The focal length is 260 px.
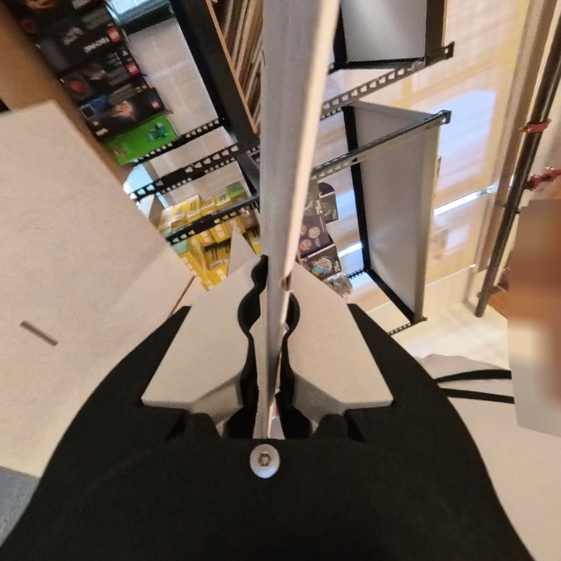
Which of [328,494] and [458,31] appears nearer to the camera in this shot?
[328,494]

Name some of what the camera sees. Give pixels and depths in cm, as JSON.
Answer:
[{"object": "large white cardboard panel", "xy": [46, 237], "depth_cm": 13.3}, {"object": "thin flat pale cardboard sheet", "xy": [293, 102], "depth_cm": 6.3}]

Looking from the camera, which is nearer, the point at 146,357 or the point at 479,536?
the point at 479,536

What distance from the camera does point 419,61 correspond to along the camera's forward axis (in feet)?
2.54

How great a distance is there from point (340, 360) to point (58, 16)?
129.3cm

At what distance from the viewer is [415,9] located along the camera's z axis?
2.586ft

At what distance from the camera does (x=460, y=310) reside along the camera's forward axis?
2792 millimetres

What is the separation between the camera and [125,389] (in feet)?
0.22

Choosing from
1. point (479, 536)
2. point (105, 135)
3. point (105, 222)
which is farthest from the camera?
point (105, 135)

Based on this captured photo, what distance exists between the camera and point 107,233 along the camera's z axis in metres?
0.16

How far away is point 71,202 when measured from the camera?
14.7cm

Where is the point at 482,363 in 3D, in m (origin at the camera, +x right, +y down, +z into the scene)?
(0.281, 0.116, 0.375)

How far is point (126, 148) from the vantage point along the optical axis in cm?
101.3

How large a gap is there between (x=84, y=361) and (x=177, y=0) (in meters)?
1.06

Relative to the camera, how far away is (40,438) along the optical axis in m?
0.12

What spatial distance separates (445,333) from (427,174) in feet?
7.09

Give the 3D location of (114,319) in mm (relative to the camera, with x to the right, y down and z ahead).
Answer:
(-103, 24, 158)

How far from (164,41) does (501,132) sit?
6.486 feet
